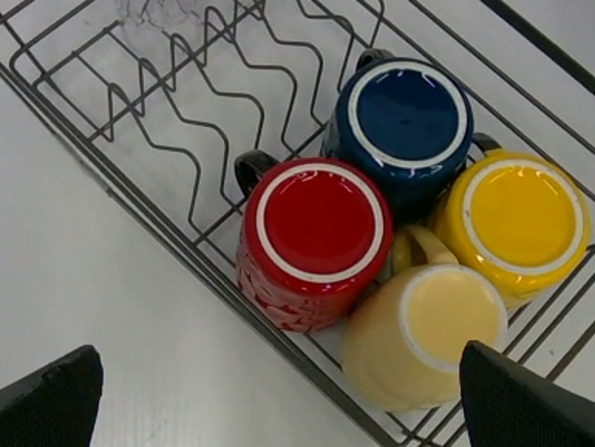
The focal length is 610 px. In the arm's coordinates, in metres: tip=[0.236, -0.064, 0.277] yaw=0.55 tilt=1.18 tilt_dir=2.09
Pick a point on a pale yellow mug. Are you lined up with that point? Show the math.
Pale yellow mug: at (405, 339)
Going straight down, the gripper lands at: (252, 428)
Error right in the image ≈ 0.072 m
Error up in the image ≈ 0.035 m
Image right, in the arm's axes = (cos(yaw), sin(yaw)) = (cos(0.55), sin(0.55)) = (0.853, 0.523)
Image up, in the arm's axes = (-sin(yaw), cos(yaw)) = (-0.523, 0.853)
Move = error right × image right + error up × image up = 0.072 × (0.853, 0.523) + 0.035 × (-0.523, 0.853) = (0.043, 0.068) m
Goal = tip + move = (0.236, -0.064) + (0.043, 0.068) = (0.279, 0.004) m
Length of the move = √(0.043² + 0.068²) = 0.080 m
Lined up (within 0.02 m)? 0.080 ≥ 0.02, so no
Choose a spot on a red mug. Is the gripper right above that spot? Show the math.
Red mug: at (316, 235)
Going straight down, the gripper lands at: (252, 428)
Error right in the image ≈ 0.031 m
Error up in the image ≈ 0.094 m
Image right, in the arm's axes = (cos(yaw), sin(yaw)) = (cos(0.55), sin(0.55)) = (0.853, 0.523)
Image up, in the arm's axes = (-sin(yaw), cos(yaw)) = (-0.523, 0.853)
Move = error right × image right + error up × image up = 0.031 × (0.853, 0.523) + 0.094 × (-0.523, 0.853) = (-0.023, 0.096) m
Goal = tip + move = (0.236, -0.064) + (-0.023, 0.096) = (0.213, 0.032) m
Length of the move = √((-0.023)² + 0.096²) = 0.099 m
Lined up (within 0.02 m)? 0.099 ≥ 0.02, so no
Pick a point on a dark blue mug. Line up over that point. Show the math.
Dark blue mug: at (402, 116)
Going straight down, the gripper lands at: (252, 428)
Error right in the image ≈ 0.082 m
Error up in the image ≈ 0.169 m
Image right, in the arm's axes = (cos(yaw), sin(yaw)) = (cos(0.55), sin(0.55)) = (0.853, 0.523)
Image up, in the arm's axes = (-sin(yaw), cos(yaw)) = (-0.523, 0.853)
Move = error right × image right + error up × image up = 0.082 × (0.853, 0.523) + 0.169 × (-0.523, 0.853) = (-0.018, 0.187) m
Goal = tip + move = (0.236, -0.064) + (-0.018, 0.187) = (0.218, 0.123) m
Length of the move = √((-0.018)² + 0.187²) = 0.188 m
Lined up already (within 0.02 m)? 0.188 ≥ 0.02, so no
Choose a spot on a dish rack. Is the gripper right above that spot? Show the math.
Dish rack: at (158, 127)
Going straight down, the gripper lands at: (252, 428)
Error right in the image ≈ -0.073 m
Error up in the image ≈ 0.215 m
Image right, in the arm's axes = (cos(yaw), sin(yaw)) = (cos(0.55), sin(0.55)) = (0.853, 0.523)
Image up, in the arm's axes = (-sin(yaw), cos(yaw)) = (-0.523, 0.853)
Move = error right × image right + error up × image up = -0.073 × (0.853, 0.523) + 0.215 × (-0.523, 0.853) = (-0.175, 0.145) m
Goal = tip + move = (0.236, -0.064) + (-0.175, 0.145) = (0.061, 0.081) m
Length of the move = √((-0.175)² + 0.145²) = 0.227 m
Lined up (within 0.02 m)? 0.227 ≥ 0.02, so no
